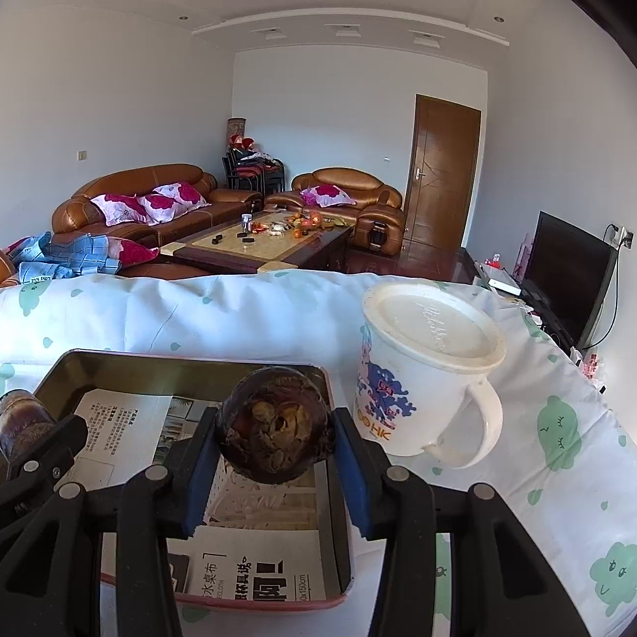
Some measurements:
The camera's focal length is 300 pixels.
To swap the white mug and the dark round fruit near (274,428), which way should someone at the camera slide the white mug, right or left? -> left
Suppose the dark round fruit near (274,428) stays put and the white mug is blown toward it. Would the white mug drift to the right in the photo? -> no
